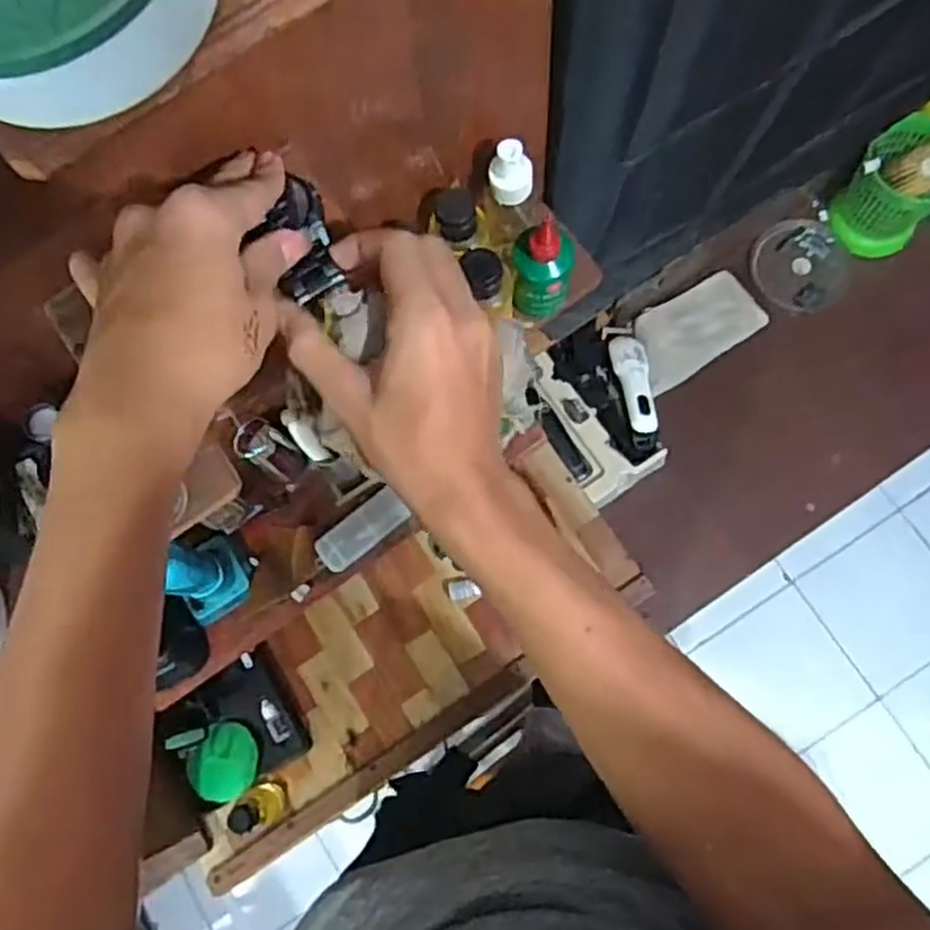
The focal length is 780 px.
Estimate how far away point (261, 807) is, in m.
0.793
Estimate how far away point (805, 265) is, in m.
1.099
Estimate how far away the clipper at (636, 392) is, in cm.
104.2
